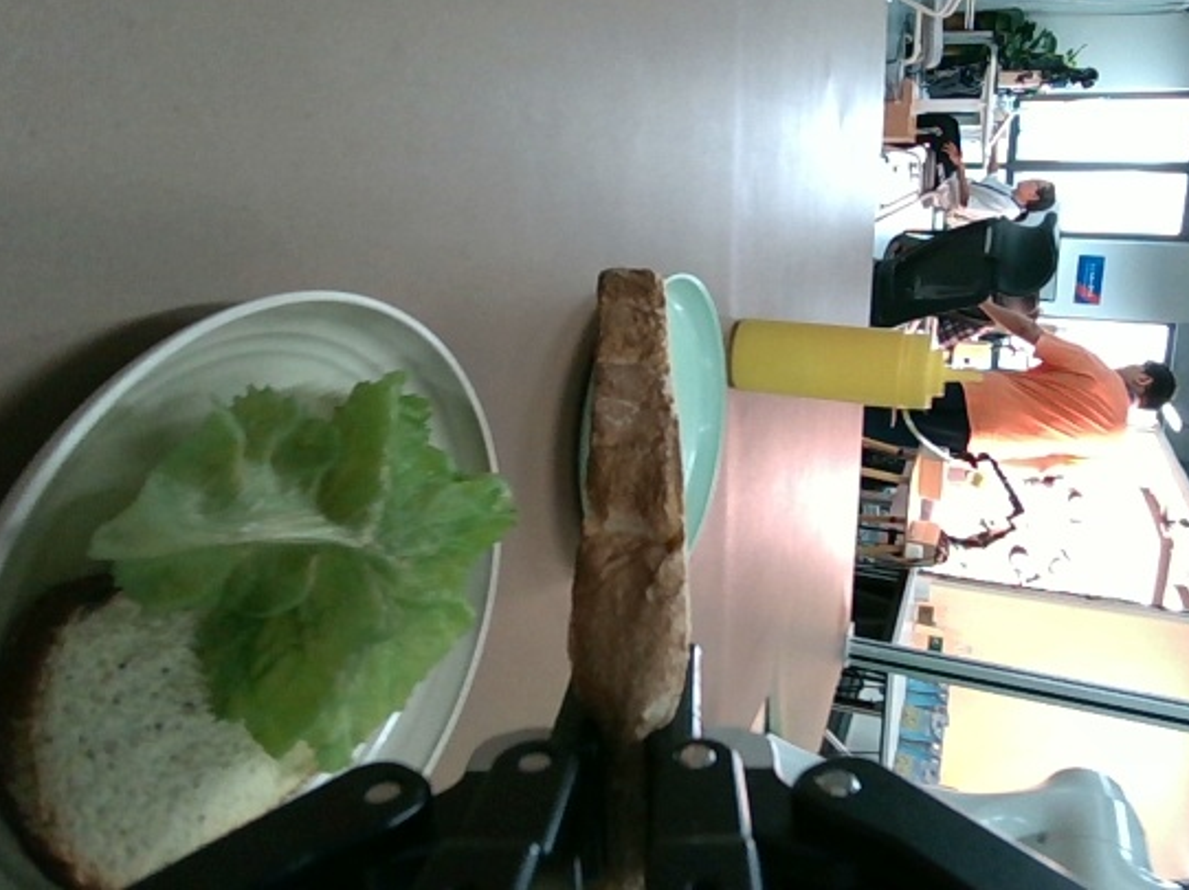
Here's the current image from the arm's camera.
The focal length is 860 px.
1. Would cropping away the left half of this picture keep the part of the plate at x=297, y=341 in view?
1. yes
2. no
2
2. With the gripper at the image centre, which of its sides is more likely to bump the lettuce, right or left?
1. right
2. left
2
